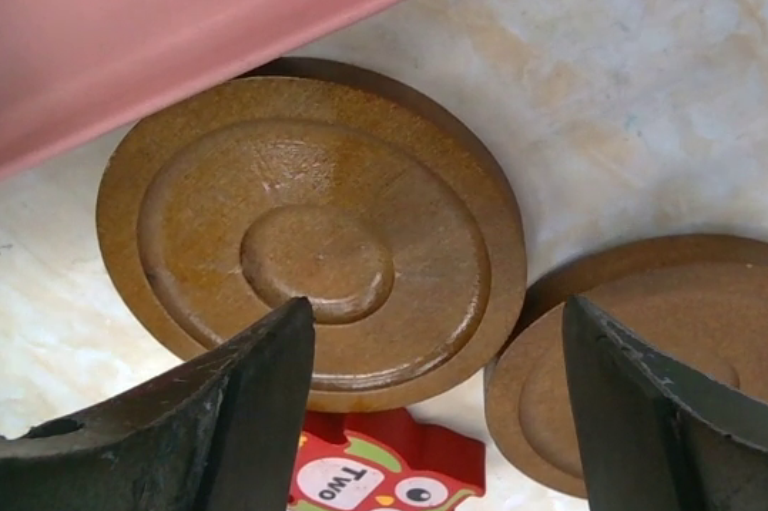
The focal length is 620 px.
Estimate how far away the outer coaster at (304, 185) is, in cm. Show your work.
Physical size ≈ 10.6 cm
Edges: (116, 151), (518, 310)
Size in the image = √((518 - 116)² + (310 - 151)²) = 432 px
Distance from the camera = focal length · physical size / size in the image = 620 · 10.6 / 432 = 15.2 cm
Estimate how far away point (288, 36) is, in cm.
12.4
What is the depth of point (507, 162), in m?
0.151
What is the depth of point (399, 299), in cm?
16.7
